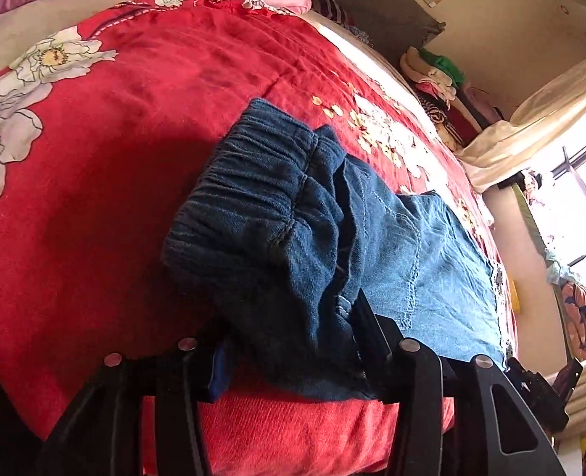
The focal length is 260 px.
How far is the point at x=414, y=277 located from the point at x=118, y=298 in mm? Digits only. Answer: 191
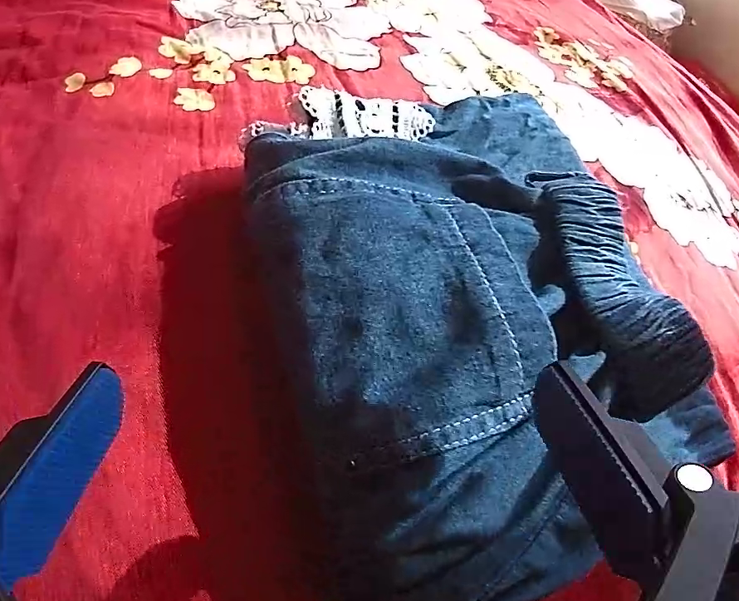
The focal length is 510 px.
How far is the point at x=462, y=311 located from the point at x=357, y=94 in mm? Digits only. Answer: 191
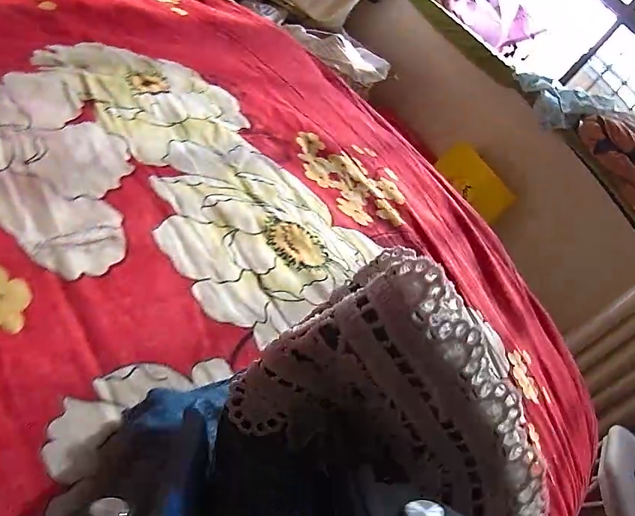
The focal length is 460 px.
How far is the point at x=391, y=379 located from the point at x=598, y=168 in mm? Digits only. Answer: 1639
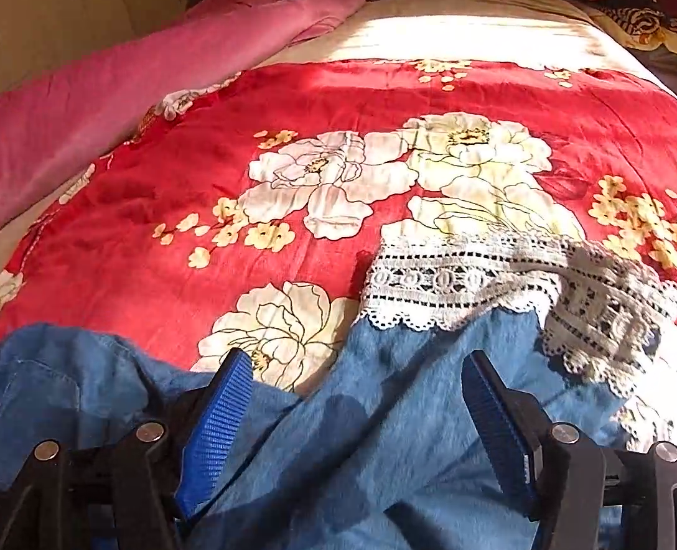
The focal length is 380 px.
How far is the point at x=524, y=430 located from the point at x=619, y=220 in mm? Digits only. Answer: 250
